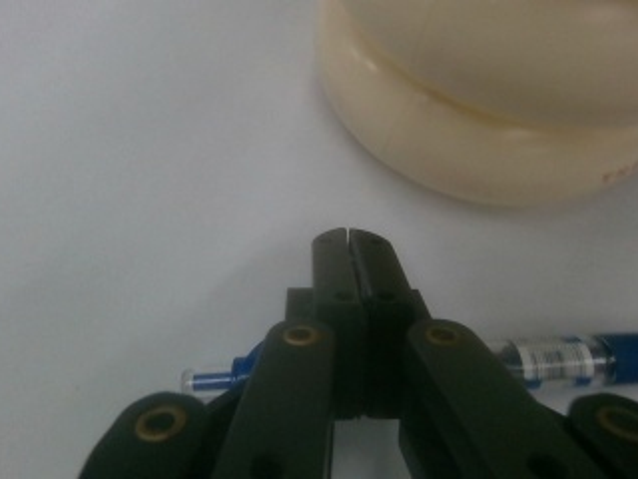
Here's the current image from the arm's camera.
Between the spot at pixel <286, 74> and the spot at pixel <80, 192>, the one that comes first in depth is the spot at pixel <80, 192>.
The distance from the camera to the spot at pixel <12, 348> is 0.10 meters.
From the viewpoint of this photo, the spot at pixel <531, 146> is 0.10 meters away.
